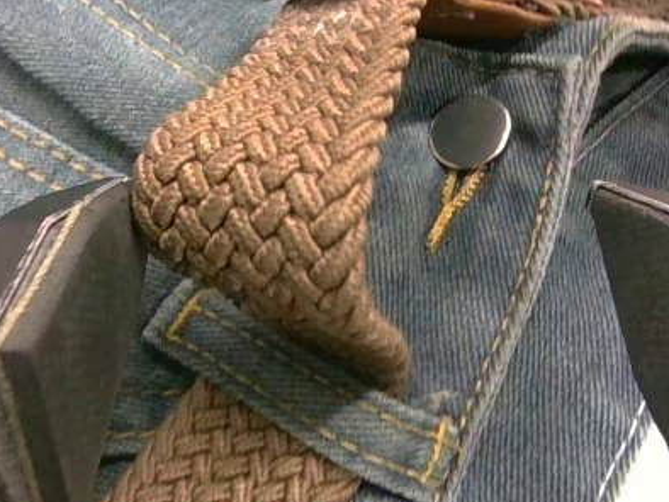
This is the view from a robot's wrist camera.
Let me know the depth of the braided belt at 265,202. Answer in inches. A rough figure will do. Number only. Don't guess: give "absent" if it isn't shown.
3
